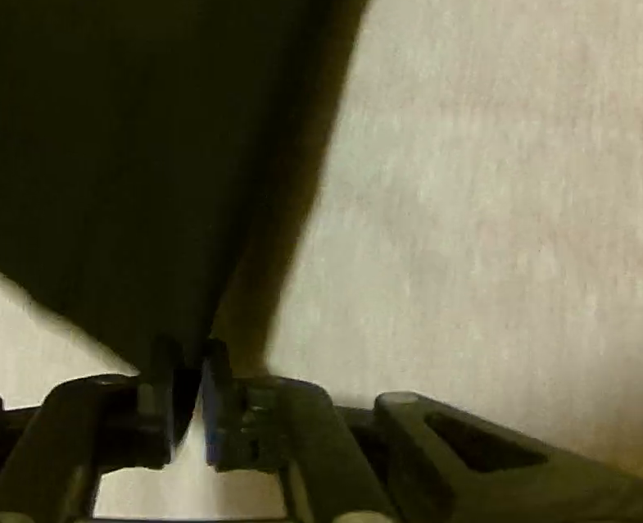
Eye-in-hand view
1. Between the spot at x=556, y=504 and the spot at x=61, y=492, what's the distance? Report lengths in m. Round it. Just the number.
0.06
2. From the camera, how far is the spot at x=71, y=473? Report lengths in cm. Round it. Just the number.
7
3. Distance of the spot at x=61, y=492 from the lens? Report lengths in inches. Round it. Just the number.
3
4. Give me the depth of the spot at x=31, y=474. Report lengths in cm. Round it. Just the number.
7
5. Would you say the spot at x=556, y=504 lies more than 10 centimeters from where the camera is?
No.
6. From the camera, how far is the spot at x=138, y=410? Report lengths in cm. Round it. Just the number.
11
